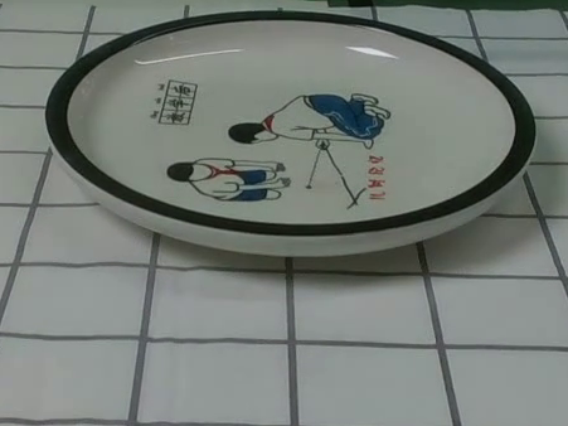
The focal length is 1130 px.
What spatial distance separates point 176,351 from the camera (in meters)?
0.35

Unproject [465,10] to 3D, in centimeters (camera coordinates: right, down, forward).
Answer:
(9.2, -10.2, 58.8)

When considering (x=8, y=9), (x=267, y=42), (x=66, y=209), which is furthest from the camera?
(x=8, y=9)

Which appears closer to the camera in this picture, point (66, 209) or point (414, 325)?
point (414, 325)

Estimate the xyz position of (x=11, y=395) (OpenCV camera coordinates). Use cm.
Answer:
(-8.0, 5.3, 32.9)

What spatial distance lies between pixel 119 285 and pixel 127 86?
129mm

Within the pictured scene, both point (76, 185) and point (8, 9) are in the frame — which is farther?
point (8, 9)

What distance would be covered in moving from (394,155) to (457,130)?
0.03 meters

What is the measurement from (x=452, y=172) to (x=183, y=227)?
0.12m

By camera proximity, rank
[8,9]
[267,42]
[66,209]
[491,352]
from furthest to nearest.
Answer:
[8,9] → [267,42] → [66,209] → [491,352]

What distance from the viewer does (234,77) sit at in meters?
0.50

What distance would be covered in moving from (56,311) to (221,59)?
18.0 cm

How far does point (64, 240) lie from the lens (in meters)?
0.40

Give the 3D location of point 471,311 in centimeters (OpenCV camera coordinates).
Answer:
(6.2, 3.3, 37.5)

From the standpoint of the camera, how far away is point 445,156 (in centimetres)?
44.6

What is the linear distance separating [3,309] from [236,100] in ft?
0.52

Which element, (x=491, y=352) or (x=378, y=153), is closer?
(x=491, y=352)

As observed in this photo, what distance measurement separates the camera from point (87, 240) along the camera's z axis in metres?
0.40

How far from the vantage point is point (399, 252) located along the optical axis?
1.317ft

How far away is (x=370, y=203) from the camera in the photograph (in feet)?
1.37

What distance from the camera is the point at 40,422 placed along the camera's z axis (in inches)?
12.58

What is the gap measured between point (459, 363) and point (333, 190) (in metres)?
0.10

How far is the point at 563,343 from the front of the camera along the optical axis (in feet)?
1.19
